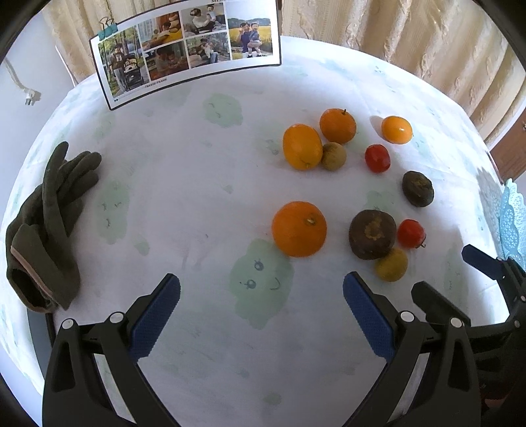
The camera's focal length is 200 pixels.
If y coordinates were measured upward from the bottom edge of the photo, which of the dark brown fruit at (373, 229) or the red tomato at (377, 154) would have the smaller y? Format: JSON

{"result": "the dark brown fruit"}

Does nudging the red tomato at (377, 154) on its right side, as the camera sees it, move it farther or closer, relative to the orange at (298, 224)? Format: JSON

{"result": "closer"}

If someone viewed this photo upside down, would the dark brown fruit at (373, 229) look higher than the red tomato at (377, 154) to them? Format: JSON

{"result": "yes"}

A list of the two items meant to run from left to right was accidentally written right to left. Which item heads that mistaken list, the orange at (298, 224) or the red tomato at (377, 154)? Format: JSON

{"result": "the red tomato"}

